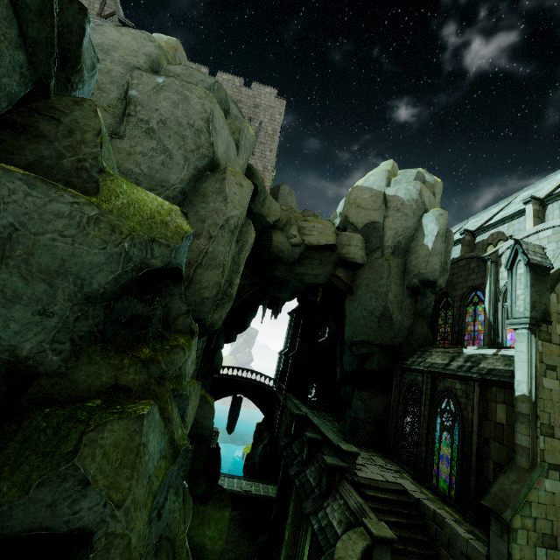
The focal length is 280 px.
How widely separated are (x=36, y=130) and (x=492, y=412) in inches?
679

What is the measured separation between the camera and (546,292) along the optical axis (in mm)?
10898

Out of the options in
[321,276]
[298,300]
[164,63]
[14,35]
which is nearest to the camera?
[14,35]

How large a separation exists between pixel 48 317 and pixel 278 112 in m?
26.2

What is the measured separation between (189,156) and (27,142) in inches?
199

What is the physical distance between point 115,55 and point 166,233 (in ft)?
30.3

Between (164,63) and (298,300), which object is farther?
(298,300)

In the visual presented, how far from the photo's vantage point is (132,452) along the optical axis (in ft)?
12.8

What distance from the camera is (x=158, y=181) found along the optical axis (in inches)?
352

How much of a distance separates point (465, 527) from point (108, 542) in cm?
1372

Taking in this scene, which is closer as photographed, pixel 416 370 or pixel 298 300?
pixel 416 370

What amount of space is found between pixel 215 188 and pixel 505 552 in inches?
585

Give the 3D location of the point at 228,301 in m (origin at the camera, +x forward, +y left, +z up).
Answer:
(10.84, 1.98, -0.83)

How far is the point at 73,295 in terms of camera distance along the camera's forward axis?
437 cm

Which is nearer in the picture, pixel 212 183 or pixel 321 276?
pixel 212 183

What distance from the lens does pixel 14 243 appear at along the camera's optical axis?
3.83 meters

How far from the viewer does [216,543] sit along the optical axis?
56.5 ft

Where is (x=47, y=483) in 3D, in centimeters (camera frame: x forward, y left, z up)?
(313, 260, -227)

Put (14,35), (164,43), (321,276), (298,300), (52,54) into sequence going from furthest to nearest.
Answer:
(298,300), (321,276), (164,43), (52,54), (14,35)

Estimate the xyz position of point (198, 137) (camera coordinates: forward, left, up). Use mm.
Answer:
(9531, 2785, 4840)

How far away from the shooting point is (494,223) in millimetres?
23266

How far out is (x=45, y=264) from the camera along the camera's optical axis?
13.4 feet

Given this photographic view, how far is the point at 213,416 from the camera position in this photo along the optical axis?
37.6 feet
